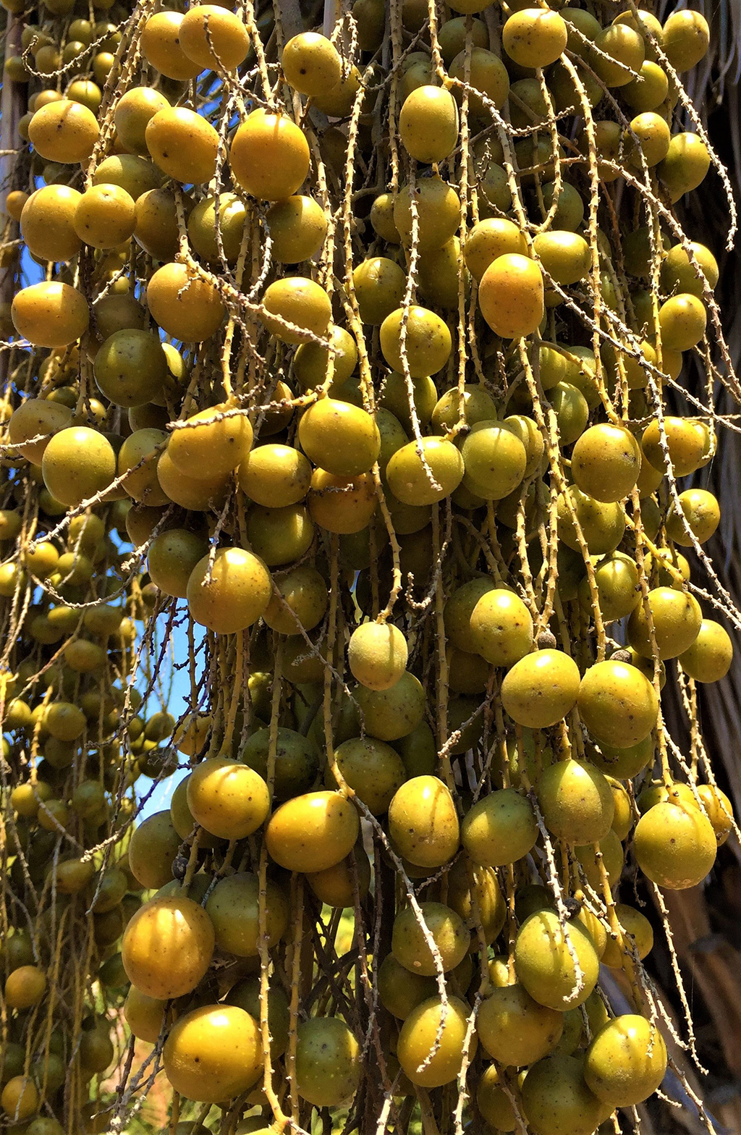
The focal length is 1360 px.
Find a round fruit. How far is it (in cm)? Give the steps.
Position in the image: (168, 947)
Opposite edges: (149, 995), (185, 898)
Size in the image = √((185 − 149)² + (995 − 898)²) = 103 px
Physical size ≈ 4.1 cm
Distance from the camera = focal length × physical size / size in the image = 1360 × 4.1 / 103 = 54.1 cm
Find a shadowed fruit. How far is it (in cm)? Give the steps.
Position in the image: (327, 1061)
Opposite edges: (323, 1017), (329, 1107)
Size in the image = √((329 − 323)² + (1107 − 1017)²) = 90 px
Physical size ≈ 3.6 cm
Distance from the camera = focal length × physical size / size in the image = 1360 × 3.6 / 90 = 54.4 cm
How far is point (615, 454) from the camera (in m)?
0.597
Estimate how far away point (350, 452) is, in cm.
58.1
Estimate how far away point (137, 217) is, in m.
0.633
